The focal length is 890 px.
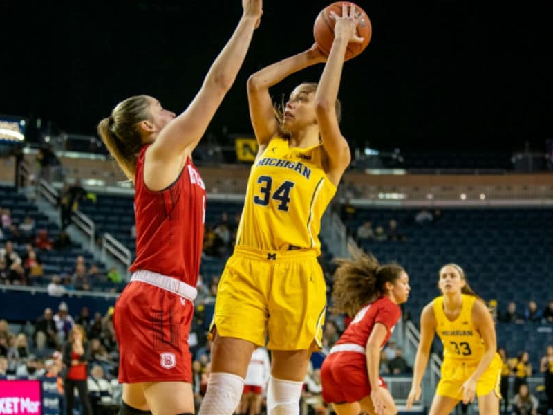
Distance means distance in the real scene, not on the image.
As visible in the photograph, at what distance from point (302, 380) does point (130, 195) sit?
22.5m

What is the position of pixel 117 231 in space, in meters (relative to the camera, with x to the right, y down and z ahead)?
(-4.28, 0.64, 23.88)

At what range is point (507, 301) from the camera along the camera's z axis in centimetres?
2363

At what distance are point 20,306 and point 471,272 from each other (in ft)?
43.3

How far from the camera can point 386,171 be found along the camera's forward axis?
29742 millimetres

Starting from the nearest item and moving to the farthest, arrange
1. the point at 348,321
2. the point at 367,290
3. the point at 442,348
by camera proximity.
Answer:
the point at 367,290 < the point at 348,321 < the point at 442,348

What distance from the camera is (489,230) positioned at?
27.2 meters

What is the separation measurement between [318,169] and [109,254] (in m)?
17.9

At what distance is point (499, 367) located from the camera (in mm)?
8107

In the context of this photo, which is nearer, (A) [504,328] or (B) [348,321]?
(B) [348,321]

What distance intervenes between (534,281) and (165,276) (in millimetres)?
22085

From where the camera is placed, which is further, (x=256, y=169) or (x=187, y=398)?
(x=256, y=169)

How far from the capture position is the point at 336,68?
486cm

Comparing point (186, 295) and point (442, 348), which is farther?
point (442, 348)

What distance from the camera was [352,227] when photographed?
27.3m

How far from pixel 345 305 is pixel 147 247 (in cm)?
391

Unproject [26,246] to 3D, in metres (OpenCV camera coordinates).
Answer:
(-5.65, 0.88, 20.00)

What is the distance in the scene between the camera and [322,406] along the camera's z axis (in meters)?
14.6

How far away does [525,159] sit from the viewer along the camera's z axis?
30.2 meters

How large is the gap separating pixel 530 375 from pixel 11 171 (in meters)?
15.8

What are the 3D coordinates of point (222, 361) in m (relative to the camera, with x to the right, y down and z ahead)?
(-0.29, 0.81, 4.68)

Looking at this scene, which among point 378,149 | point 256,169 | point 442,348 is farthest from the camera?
point 378,149

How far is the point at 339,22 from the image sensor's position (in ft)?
16.6
